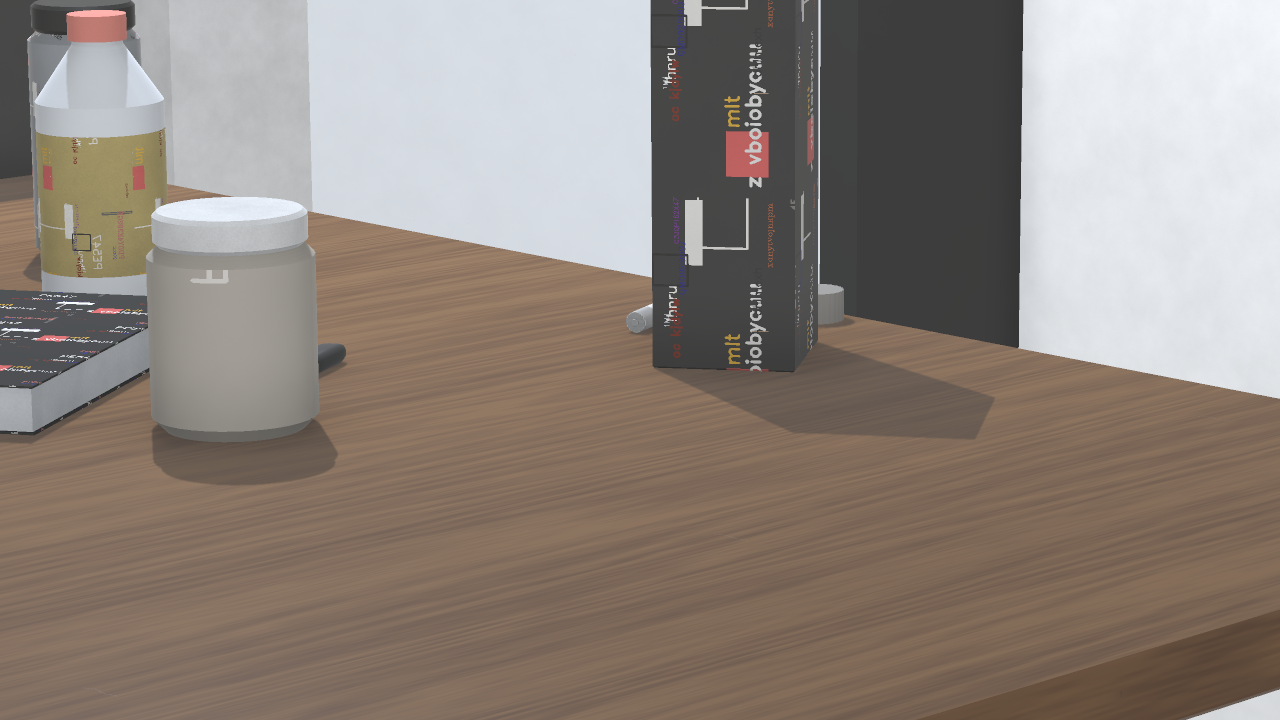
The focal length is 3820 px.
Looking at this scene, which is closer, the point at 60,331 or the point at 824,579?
the point at 824,579

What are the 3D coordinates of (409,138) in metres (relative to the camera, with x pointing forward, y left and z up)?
(5.583, 0.337, 0.323)

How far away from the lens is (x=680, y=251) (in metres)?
1.767

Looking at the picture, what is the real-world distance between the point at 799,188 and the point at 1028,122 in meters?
1.644

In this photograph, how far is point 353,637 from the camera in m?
1.342

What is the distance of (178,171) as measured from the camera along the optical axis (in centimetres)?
407.2

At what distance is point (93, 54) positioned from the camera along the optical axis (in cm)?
192.7

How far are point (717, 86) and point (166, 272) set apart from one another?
280mm

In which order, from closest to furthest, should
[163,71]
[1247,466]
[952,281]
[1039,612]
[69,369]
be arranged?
[1039,612] < [1247,466] < [69,369] < [952,281] < [163,71]

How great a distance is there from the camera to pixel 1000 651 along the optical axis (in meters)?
1.319

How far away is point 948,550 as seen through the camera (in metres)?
1.453

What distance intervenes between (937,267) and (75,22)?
59.67 inches

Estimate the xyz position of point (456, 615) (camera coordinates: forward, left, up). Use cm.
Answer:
(136.9, 6.6, -9.1)

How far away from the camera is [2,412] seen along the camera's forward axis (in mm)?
1657

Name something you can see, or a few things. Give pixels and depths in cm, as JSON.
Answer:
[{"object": "bottle", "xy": [98, 162], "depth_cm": 192.1}]

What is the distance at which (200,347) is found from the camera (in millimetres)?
1625

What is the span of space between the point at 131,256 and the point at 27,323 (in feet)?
0.516

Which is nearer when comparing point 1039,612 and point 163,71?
point 1039,612
